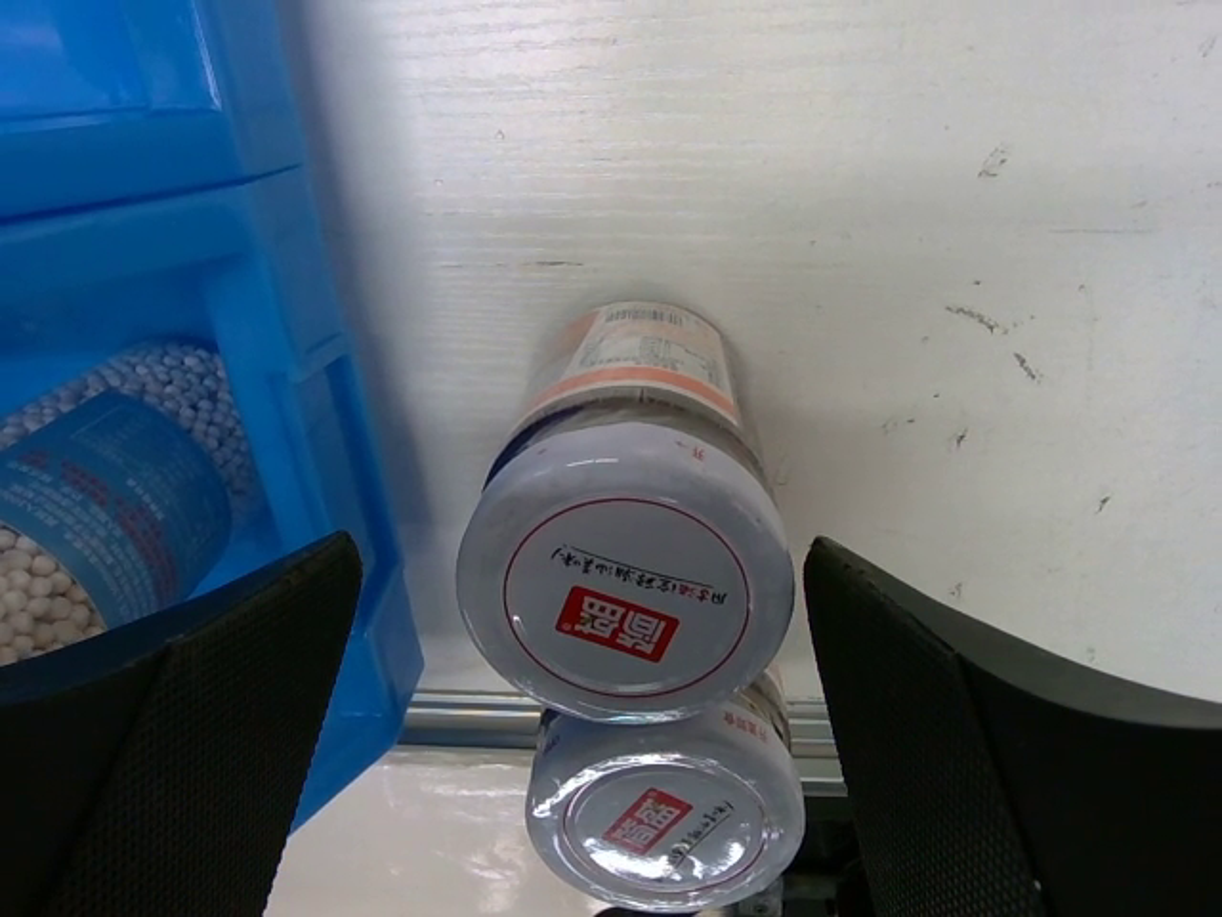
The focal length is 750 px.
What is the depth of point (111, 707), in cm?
7.7
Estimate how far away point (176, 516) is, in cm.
17.1
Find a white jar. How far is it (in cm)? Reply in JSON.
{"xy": [625, 572], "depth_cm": 13.1}
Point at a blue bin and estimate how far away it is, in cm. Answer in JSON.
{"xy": [222, 266], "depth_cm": 14.8}
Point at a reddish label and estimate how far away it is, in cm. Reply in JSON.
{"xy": [600, 619], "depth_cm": 13.6}
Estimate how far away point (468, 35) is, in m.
0.18
